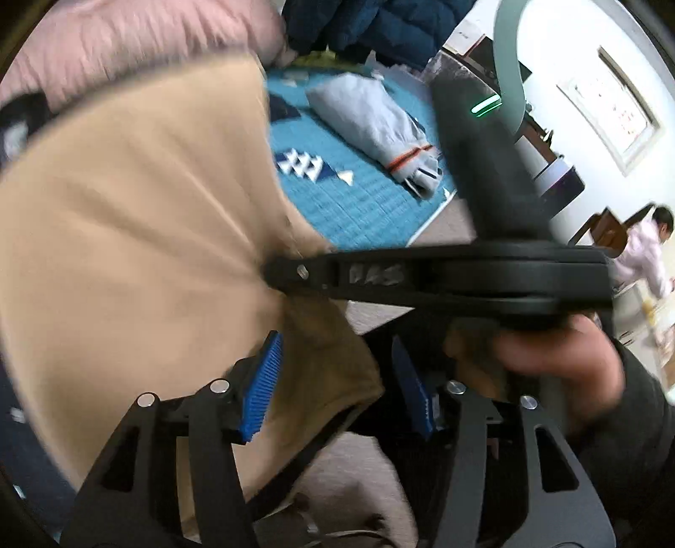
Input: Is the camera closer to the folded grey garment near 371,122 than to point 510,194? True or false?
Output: false
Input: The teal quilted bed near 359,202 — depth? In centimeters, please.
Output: around 34 centimeters
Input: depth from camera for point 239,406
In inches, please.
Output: around 3 inches
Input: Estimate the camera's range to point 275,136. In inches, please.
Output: around 14 inches
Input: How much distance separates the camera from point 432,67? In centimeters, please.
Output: around 75 centimeters
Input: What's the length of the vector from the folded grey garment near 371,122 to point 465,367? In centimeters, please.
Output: around 41 centimeters
